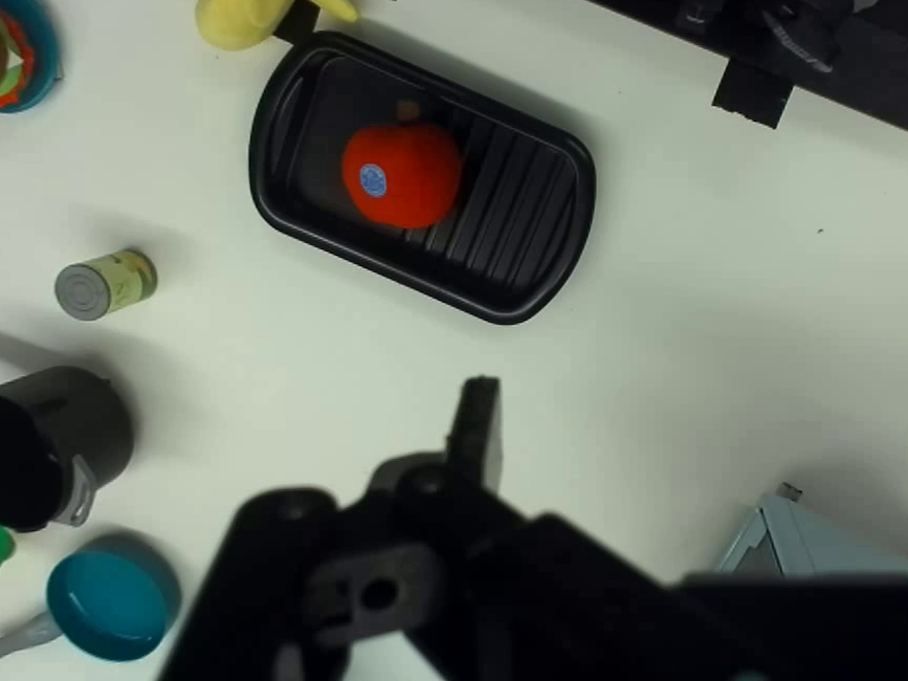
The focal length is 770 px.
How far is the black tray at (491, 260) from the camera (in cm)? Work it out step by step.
Real size ≈ 25.6 cm
Edge pixels: (258, 109), (581, 251)
Apparent size = √((581 - 258)² + (251 - 109)²) = 353 px
Depth = focal length × real size / apparent size = 770 × 25.6 / 353 = 55.8 cm
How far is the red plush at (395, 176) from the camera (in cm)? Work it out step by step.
Real size ≈ 7.9 cm
Edge pixels: (342, 176), (460, 176)
Apparent size = 460 - 342 = 118 px
Depth = focal length × real size / apparent size = 770 × 7.9 / 118 = 51.6 cm
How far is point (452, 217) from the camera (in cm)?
58.5
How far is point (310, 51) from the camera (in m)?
0.544
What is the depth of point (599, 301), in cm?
59.9
